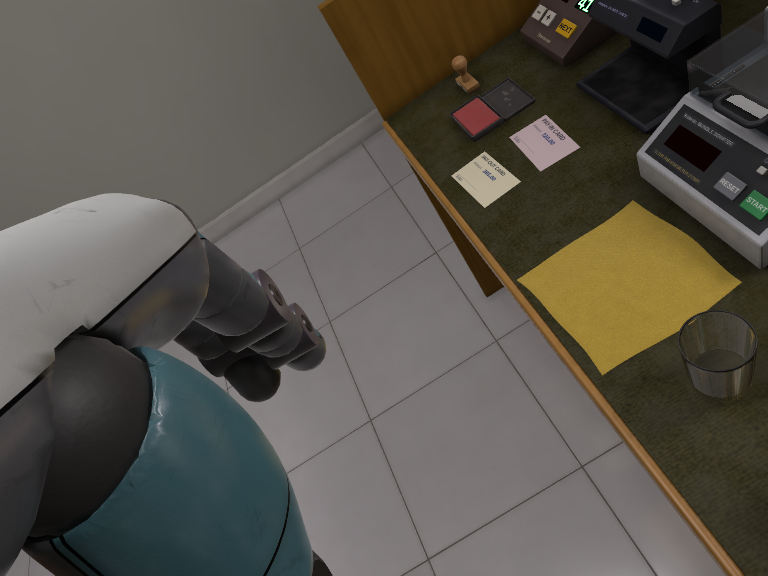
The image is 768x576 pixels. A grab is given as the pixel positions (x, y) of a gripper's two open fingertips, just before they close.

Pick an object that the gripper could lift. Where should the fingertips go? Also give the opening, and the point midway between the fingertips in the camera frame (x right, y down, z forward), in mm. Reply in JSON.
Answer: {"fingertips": [[679, 377], [762, 375]], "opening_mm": 90, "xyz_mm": [413, 109, 746]}

